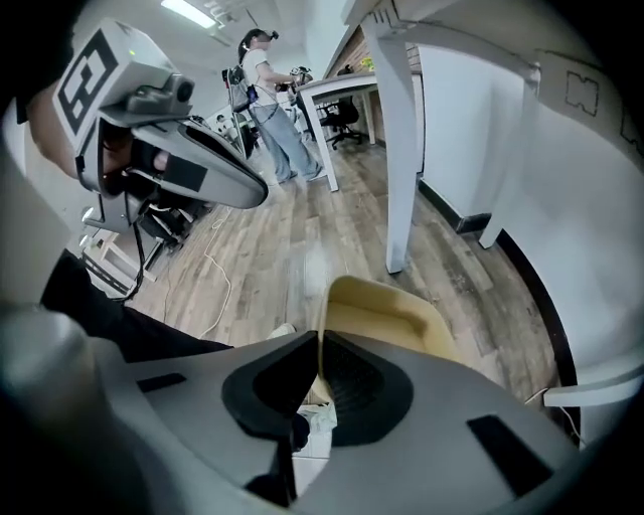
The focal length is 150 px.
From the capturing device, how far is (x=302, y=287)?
0.690m

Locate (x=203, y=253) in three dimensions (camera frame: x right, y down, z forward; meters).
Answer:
(-1.043, -0.013, 1.168)

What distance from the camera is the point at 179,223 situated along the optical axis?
5.664 feet

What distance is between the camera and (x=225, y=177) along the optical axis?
85mm

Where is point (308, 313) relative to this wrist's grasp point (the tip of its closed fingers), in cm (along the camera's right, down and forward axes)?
(-4.1, 18.7, 49.7)

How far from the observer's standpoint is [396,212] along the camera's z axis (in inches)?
14.60

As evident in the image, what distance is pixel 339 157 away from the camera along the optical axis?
66.42 inches

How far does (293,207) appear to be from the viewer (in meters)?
1.172

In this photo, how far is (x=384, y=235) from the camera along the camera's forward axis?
0.736m

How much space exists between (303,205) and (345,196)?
0.331 meters

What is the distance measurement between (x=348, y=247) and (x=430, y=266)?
388 millimetres

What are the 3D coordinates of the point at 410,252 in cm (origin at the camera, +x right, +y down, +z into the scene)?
(41.2, -1.1, 63.4)

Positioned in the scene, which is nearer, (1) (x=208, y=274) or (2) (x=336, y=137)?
(1) (x=208, y=274)

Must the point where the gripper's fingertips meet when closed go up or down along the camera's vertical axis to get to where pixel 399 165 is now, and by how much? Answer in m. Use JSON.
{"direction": "up", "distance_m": 0.248}

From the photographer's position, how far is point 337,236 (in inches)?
32.62

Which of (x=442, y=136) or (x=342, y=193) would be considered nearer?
(x=442, y=136)

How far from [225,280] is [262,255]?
11.30 inches

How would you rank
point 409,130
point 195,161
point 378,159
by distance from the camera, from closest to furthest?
1. point 195,161
2. point 409,130
3. point 378,159

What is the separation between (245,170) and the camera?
102 mm

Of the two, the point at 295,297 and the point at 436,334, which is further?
the point at 295,297

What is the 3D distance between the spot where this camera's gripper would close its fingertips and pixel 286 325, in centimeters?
52.2

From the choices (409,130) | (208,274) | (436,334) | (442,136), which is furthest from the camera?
(208,274)

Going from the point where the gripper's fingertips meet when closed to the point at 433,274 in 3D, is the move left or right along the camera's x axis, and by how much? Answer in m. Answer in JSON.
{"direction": "right", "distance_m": 0.476}

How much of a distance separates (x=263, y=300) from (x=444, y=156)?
115.4 cm

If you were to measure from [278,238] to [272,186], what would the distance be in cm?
102.1

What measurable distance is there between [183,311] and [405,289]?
4.380 ft

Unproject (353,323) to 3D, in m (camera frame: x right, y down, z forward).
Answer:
(0.036, 0.072, 0.151)
